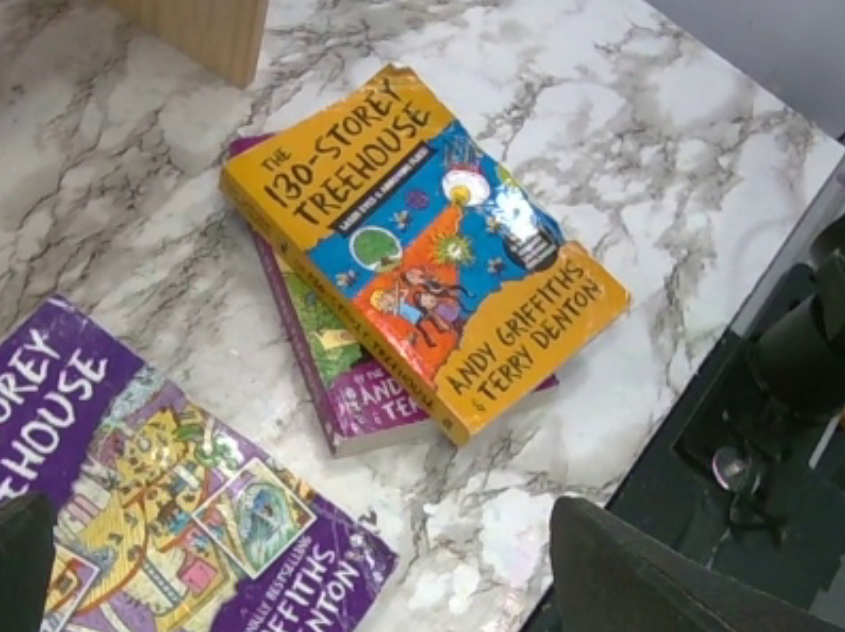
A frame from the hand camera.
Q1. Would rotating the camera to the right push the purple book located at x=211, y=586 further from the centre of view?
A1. Yes.

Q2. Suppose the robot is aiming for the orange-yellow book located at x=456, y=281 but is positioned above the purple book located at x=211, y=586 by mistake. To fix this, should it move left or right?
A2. Right.

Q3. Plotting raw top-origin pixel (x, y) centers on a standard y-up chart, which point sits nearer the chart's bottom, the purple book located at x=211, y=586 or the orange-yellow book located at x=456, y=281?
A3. The orange-yellow book.

